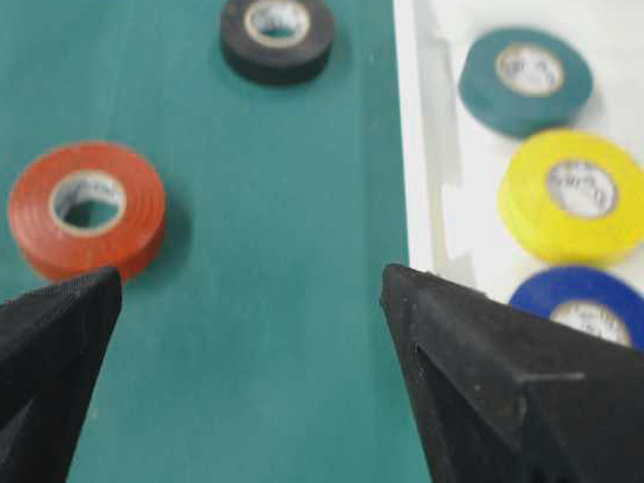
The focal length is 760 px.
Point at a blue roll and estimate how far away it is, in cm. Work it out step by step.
Position in the image: (524, 82)
Edge pixels: (468, 55), (577, 110)
Span in the image = sqrt((577 - 468)^2 + (110 - 55)^2) = 122 px
Real span ≈ 6.5 cm
Distance = focal length * real span / span in the image = 760 * 6.5 / 122 = 40.5 cm
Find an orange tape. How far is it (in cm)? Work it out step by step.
Position in the image: (78, 172)
Edge pixels: (8, 210), (163, 210)
Span in the image = 163 - 8 = 155 px
Real span ≈ 7.2 cm
Distance = focal length * real span / span in the image = 760 * 7.2 / 155 = 35.3 cm
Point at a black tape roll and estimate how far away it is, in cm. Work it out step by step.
Position in the image: (276, 27)
Edge pixels: (221, 33), (334, 33)
Span in the image = 334 - 221 = 113 px
Real span ≈ 6.3 cm
Distance = focal length * real span / span in the image = 760 * 6.3 / 113 = 42.4 cm
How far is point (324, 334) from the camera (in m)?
0.35
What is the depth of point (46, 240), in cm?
34.9
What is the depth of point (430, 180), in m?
0.39
